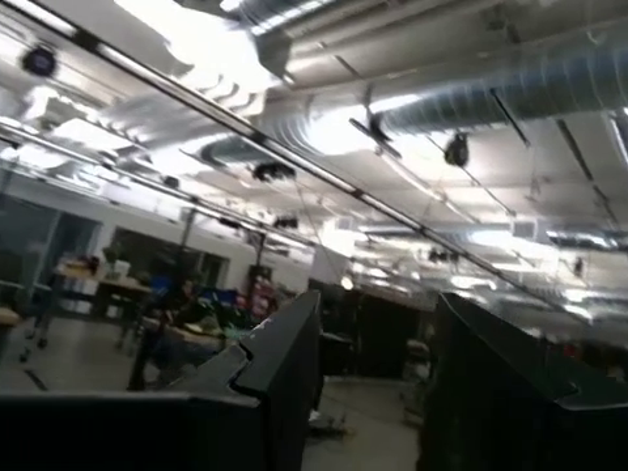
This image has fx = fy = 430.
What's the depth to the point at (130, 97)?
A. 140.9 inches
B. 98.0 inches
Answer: A
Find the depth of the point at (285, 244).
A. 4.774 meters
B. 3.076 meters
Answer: A
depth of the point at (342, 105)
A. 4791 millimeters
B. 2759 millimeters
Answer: B
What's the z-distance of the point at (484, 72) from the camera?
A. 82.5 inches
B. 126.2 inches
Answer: A
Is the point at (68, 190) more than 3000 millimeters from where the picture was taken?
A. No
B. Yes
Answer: B
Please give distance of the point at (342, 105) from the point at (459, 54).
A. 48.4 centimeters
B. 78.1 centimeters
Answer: B
